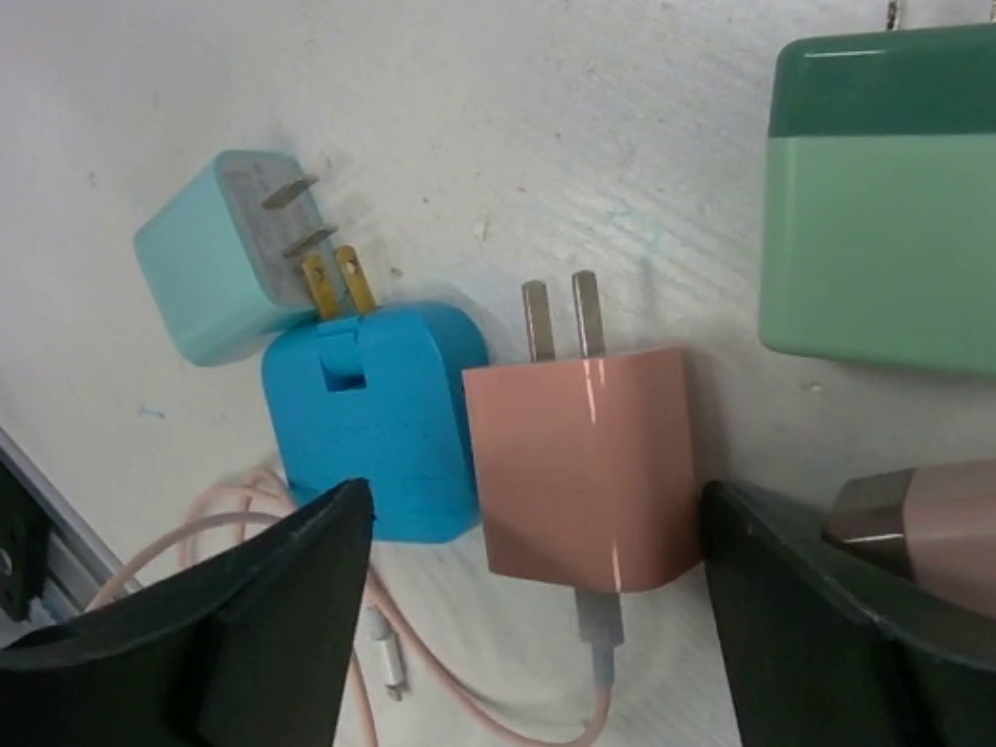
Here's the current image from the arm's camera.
Which way, right or left in the image, would the green charger seen at (938, 151) be shoved if the blue charger seen at (363, 388) were pushed straight into it?
Answer:
right
If the image were displayed upside down on a monitor, which of the blue charger seen at (363, 388) or the green charger seen at (938, 151) would a viewer see further down the screen?
Answer:
the green charger
Is a leftward sweep from the image centre the one that risks meeting the green charger seen at (938, 151)?
Answer:
no
